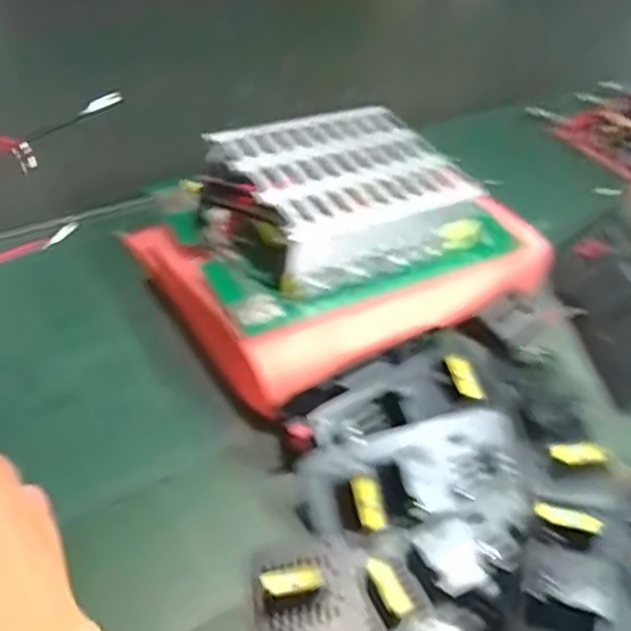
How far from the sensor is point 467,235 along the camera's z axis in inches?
20.55

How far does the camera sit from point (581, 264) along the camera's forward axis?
60.4 centimetres

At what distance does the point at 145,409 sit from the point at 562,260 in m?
0.39

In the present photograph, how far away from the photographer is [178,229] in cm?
51.9

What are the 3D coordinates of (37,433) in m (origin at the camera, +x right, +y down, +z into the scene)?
(-0.185, 0.078, 0.447)

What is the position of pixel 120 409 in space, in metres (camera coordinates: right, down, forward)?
(-0.134, 0.065, 0.463)

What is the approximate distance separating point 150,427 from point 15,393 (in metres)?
0.09

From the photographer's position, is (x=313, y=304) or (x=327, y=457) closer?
(x=327, y=457)

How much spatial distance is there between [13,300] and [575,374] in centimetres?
41.9

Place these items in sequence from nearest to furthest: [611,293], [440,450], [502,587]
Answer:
[502,587] < [440,450] < [611,293]

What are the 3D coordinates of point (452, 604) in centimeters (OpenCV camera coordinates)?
(7.7, 16.2, 37.9)

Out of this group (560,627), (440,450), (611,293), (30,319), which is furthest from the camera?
(611,293)

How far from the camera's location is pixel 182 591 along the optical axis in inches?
14.76

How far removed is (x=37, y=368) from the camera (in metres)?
0.47

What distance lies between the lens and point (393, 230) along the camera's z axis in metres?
0.48

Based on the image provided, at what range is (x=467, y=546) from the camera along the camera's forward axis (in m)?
0.37

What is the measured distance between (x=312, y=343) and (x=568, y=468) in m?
0.19

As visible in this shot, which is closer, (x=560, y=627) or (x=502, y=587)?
(x=560, y=627)

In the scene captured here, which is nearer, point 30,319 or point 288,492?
point 288,492

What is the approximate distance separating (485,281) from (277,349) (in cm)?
19.0

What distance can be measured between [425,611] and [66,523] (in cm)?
22.0

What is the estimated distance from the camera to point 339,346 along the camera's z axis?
468 millimetres

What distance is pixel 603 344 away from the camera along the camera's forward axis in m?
0.54
